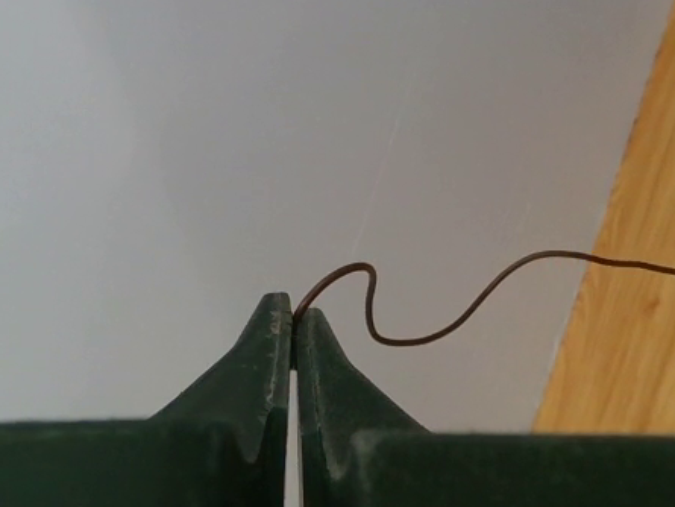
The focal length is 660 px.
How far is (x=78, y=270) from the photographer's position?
1.611 ft

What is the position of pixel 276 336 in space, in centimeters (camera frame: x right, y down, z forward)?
(-1.1, 1.5, 11.8)

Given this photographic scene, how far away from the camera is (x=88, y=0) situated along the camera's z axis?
469mm

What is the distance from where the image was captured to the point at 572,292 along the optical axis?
649 mm

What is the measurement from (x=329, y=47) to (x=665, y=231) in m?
0.33

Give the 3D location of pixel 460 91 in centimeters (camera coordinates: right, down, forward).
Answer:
(10.8, -14.3, 58.2)

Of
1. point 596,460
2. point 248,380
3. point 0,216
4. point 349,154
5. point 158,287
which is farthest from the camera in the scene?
point 349,154

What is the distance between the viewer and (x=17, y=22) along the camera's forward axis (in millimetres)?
454

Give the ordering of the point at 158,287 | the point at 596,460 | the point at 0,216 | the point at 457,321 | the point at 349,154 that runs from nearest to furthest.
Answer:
1. the point at 596,460
2. the point at 0,216
3. the point at 158,287
4. the point at 349,154
5. the point at 457,321

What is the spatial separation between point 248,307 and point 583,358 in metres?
0.31

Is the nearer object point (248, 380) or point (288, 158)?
point (248, 380)

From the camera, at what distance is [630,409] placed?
1.817 ft

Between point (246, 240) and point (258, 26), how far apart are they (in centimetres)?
17.2

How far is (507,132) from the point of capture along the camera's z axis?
23.76 inches

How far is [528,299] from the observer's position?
632 millimetres

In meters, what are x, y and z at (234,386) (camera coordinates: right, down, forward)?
(-0.015, 0.019, 0.094)

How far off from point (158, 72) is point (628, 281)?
44.1 centimetres

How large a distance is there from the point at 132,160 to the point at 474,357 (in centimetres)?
35.3

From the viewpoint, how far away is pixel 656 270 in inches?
22.55

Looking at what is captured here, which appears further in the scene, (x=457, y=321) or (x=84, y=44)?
(x=457, y=321)

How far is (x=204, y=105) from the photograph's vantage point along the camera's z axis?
507 mm

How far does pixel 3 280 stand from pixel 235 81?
23.3cm

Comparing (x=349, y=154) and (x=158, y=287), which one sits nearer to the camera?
(x=158, y=287)
